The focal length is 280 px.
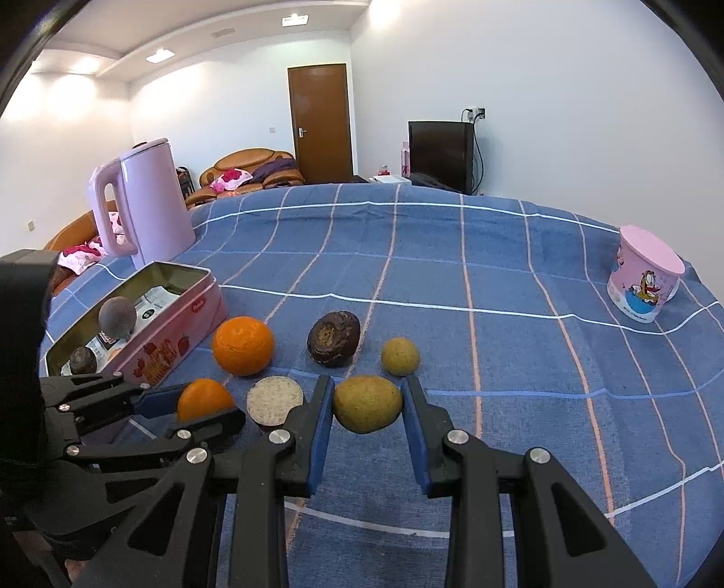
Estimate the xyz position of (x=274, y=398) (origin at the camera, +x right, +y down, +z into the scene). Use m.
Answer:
(-0.050, 0.048, 0.142)

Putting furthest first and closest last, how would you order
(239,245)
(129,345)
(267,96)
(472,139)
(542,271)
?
(267,96), (472,139), (239,245), (542,271), (129,345)

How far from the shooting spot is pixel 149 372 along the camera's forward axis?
172mm

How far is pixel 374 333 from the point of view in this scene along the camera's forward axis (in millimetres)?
223

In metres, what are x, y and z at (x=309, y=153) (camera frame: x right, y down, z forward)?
(-0.842, -2.395, 3.682)

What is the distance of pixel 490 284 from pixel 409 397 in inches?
8.38

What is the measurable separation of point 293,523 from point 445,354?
0.498 feet

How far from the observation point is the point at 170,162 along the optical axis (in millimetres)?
340

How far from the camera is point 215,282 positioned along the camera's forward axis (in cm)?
23.2

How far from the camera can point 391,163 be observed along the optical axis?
269.0 centimetres

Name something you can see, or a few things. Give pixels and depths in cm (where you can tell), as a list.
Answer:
- pink cartoon cup [643, 276]
- pink kettle [145, 204]: 32.2 cm
- yellow-green fruit [368, 404]: 10.4 cm

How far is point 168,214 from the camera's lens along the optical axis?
365 millimetres

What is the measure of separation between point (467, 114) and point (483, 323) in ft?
5.524

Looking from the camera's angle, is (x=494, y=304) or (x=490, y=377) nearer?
(x=490, y=377)

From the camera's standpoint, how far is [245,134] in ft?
10.429

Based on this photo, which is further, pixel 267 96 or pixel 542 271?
pixel 267 96

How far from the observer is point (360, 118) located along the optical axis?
3.240 meters

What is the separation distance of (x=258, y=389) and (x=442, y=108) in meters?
2.124
